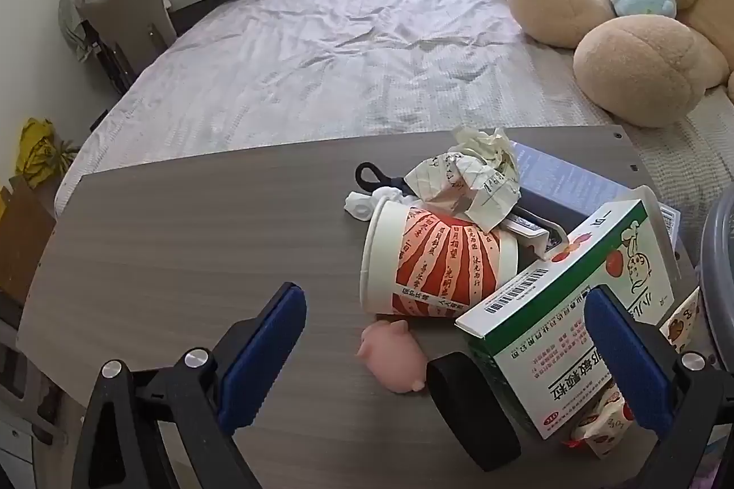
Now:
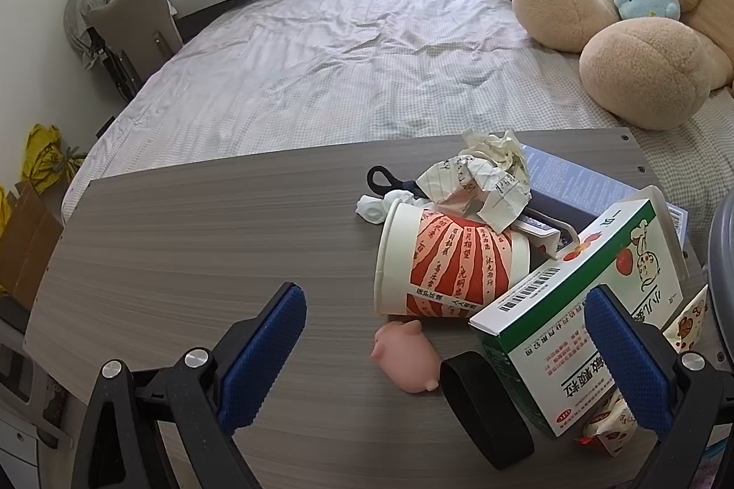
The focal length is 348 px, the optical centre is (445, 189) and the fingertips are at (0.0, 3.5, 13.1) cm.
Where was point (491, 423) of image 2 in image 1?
[476, 426]
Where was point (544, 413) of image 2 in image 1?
[531, 416]
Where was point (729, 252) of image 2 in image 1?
[721, 254]
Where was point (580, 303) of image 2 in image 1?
[568, 305]
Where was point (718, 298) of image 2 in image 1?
[710, 300]
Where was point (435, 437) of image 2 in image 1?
[422, 437]
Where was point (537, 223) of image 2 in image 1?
[526, 223]
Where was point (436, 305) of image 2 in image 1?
[422, 305]
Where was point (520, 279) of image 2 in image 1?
[507, 280]
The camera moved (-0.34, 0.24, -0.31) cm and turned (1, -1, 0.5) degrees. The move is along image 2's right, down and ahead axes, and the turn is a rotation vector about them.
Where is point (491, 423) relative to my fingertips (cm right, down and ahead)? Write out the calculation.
Same point in image 1: (476, 426)
Lens distortion: large, but it mostly cancels out here
With the camera's turn undone = (476, 426) rotated by (-1, 1, -0.5) degrees = (485, 435)
Disparity in y = 435 - 423 = 12 px
Pixels from centre = 435 - 189 = 246 px
Depth = (focal length * move down - pixels from centre * move ahead) / disparity = (348 * 0.24 - 246 * (-0.31)) / 12 = (83.52 - (-76.26)) / 12 = 159.78 / 12 = 13.3 cm
Right of the camera ≈ 2.1 cm
Down from the camera ≈ 10.8 cm
From the fingertips = (right, down, depth) - fingertips = (2.1, 10.8, 13.3) - (0.0, 3.5, 13.1) = (2.1, 7.3, 0.2) cm
Between the fingers? no
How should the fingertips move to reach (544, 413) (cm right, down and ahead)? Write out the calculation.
Same point in image 1: (531, 416)
Lens distortion: large, but it mostly cancels out here
With the camera's turn undone = (531, 416) rotated by (-1, 1, -0.5) degrees = (541, 425)
Disparity in y = 425 - 413 = 12 px
Pixels from centre = 425 - 189 = 236 px
Depth = (focal length * move down - pixels from centre * move ahead) / disparity = (348 * 0.24 - 236 * (-0.31)) / 12 = (83.52 - (-73.16)) / 12 = 156.68 / 12 = 13.1 cm
Right of the camera ≈ 4.5 cm
Down from the camera ≈ 10.3 cm
From the fingertips = (right, down, depth) - fingertips = (4.5, 10.3, 13.1) - (0.0, 3.5, 13.1) = (4.5, 6.8, 0.0) cm
Between the fingers? no
